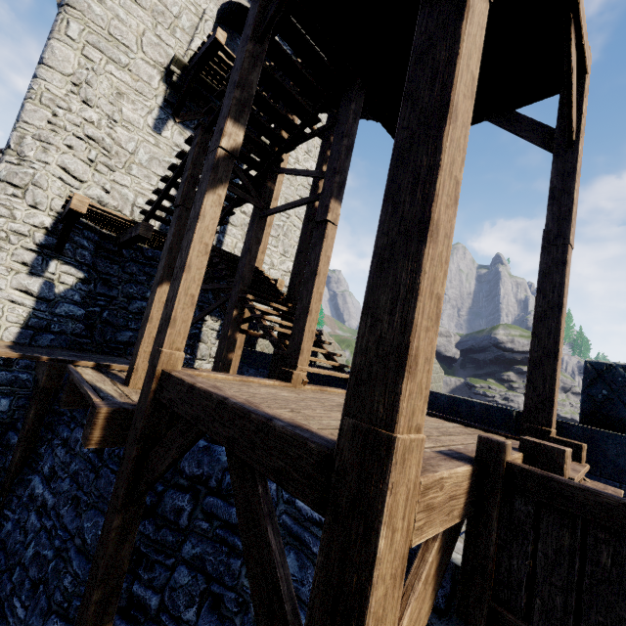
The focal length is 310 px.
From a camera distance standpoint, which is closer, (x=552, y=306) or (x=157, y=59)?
(x=552, y=306)

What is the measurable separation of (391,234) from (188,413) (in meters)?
2.33

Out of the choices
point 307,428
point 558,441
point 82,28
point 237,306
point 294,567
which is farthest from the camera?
point 82,28

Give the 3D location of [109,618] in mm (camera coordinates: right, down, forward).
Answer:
(-2107, 3159, 3234)

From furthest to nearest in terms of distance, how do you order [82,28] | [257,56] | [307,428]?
1. [82,28]
2. [257,56]
3. [307,428]

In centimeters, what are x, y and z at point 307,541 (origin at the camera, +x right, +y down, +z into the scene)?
(-5, 219, 300)

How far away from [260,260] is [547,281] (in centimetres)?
747

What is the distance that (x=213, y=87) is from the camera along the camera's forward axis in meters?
10.6

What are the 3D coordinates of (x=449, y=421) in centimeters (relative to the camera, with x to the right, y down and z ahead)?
(210, 167, 482)

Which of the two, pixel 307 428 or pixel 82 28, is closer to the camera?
pixel 307 428

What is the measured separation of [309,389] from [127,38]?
1164 centimetres

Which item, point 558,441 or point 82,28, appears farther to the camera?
point 82,28

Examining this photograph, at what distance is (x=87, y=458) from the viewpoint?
4918 millimetres

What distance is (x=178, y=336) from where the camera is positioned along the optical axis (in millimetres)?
3639

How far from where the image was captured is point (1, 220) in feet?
24.0

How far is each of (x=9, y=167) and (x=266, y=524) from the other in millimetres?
10263

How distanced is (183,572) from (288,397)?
232cm

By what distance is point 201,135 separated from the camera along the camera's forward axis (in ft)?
19.8

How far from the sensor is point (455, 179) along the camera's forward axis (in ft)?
5.46

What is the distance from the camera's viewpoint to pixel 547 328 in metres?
4.32

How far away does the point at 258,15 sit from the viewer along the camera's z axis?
4.14m

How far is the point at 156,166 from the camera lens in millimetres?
9992

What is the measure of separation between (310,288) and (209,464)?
2919mm
